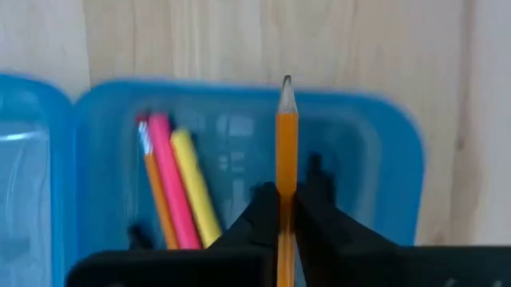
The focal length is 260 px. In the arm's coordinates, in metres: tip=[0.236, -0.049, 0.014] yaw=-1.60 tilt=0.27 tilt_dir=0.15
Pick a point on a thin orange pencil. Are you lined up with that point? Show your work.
Thin orange pencil: pixel (287, 143)
Spot straight below the gripper: (280, 182)
Offset right in the image ~ 0.001 m
Offset up in the image ~ 0.021 m
Image right, in the arm's axes = (cos(yaw), sin(yaw)) = (cos(-1.60), sin(-1.60)) = (-0.029, -1.000)
Image up, in the arm's axes = (-sin(yaw), cos(yaw)) = (1.000, -0.029)
Move = offset right * image right + offset up * image up = 0.001 * (-0.029, -1.000) + 0.021 * (1.000, -0.029) = (0.021, -0.002) m
Goal = tip + move = (0.236, -0.049) + (0.021, -0.002) = (0.257, -0.051) m
Length of the move = sqrt(0.021**2 + (-0.002)**2) = 0.021 m
Lined up (within 0.02 m)? 0.021 >= 0.02, so no
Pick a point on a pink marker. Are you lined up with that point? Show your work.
Pink marker: pixel (171, 179)
Spot straight below the gripper: (280, 182)
Offset right in the image ~ -0.051 m
Offset up in the image ~ 0.003 m
Image right, in the arm's axes = (cos(yaw), sin(yaw)) = (cos(-1.60), sin(-1.60)) = (-0.029, -1.000)
Image up, in the arm's axes = (-sin(yaw), cos(yaw)) = (1.000, -0.029)
Move = offset right * image right + offset up * image up = -0.051 * (-0.029, -1.000) + 0.003 * (1.000, -0.029) = (0.004, 0.051) m
Goal = tip + move = (0.236, -0.049) + (0.004, 0.051) = (0.240, 0.002) m
Length of the move = sqrt(0.004**2 + 0.051**2) = 0.051 m
Lined up (within 0.02 m)? 0.051 >= 0.02, so no
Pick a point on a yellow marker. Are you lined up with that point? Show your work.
Yellow marker: pixel (194, 183)
Spot straight below the gripper: (280, 182)
Offset right in the image ~ -0.041 m
Offset up in the image ~ 0.001 m
Image right, in the arm's axes = (cos(yaw), sin(yaw)) = (cos(-1.60), sin(-1.60)) = (-0.029, -1.000)
Image up, in the arm's axes = (-sin(yaw), cos(yaw)) = (1.000, -0.029)
Move = offset right * image right + offset up * image up = -0.041 * (-0.029, -1.000) + 0.001 * (1.000, -0.029) = (0.002, 0.041) m
Goal = tip + move = (0.236, -0.049) + (0.002, 0.041) = (0.238, -0.008) m
Length of the move = sqrt(0.002**2 + 0.041**2) = 0.041 m
Lined up (within 0.02 m)? 0.041 >= 0.02, so no
